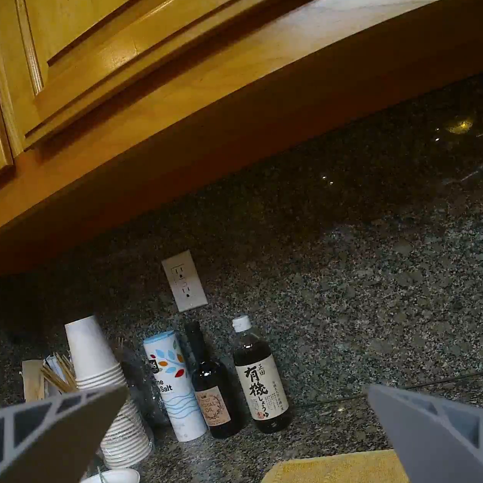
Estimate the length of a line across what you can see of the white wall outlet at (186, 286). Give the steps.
True size ≈ 11.1 cm
Endpoints: (175, 255), (193, 307)
Size in pixels = √((193 - 175)² + (307 - 255)²) = 55 px
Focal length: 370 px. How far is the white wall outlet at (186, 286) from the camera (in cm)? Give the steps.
Depth = focal length × true size / size in pixels = 370 × 11.1 / 55 = 74.7 cm
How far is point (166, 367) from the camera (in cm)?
70.1
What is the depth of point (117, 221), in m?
0.74
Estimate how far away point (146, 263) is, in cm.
76.2
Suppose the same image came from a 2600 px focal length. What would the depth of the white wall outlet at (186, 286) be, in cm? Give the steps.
Depth = focal length × true size / size in pixels = 2600 × 11.1 / 55 = 524.7 cm
